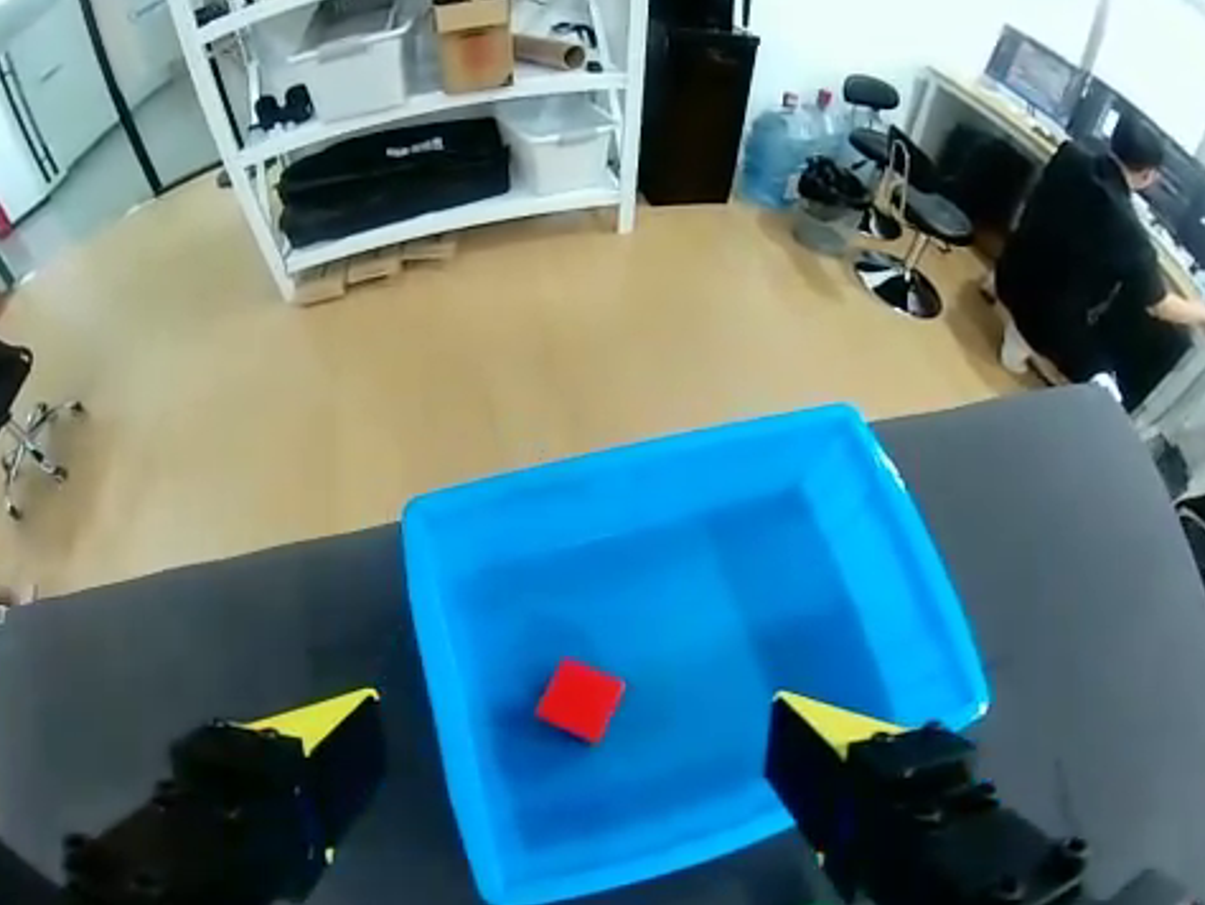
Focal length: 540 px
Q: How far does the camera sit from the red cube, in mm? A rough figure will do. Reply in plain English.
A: Around 217 millimetres.
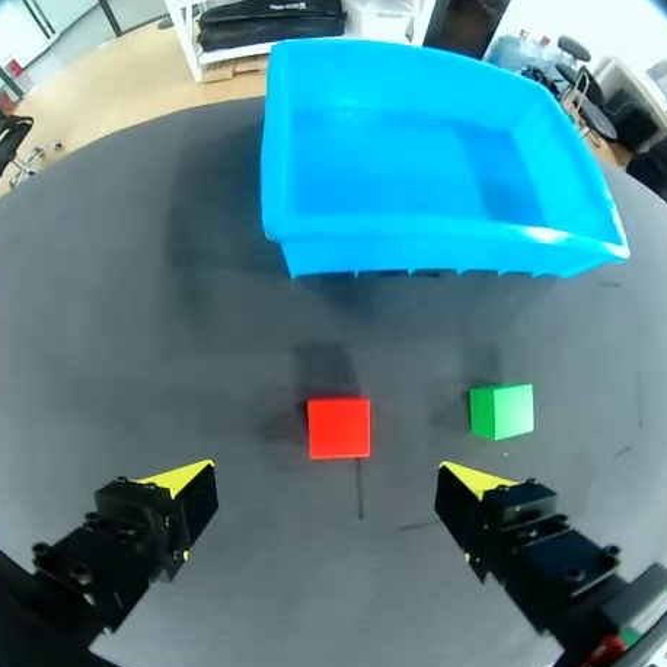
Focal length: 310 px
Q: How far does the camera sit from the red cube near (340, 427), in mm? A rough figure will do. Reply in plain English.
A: Around 145 millimetres.
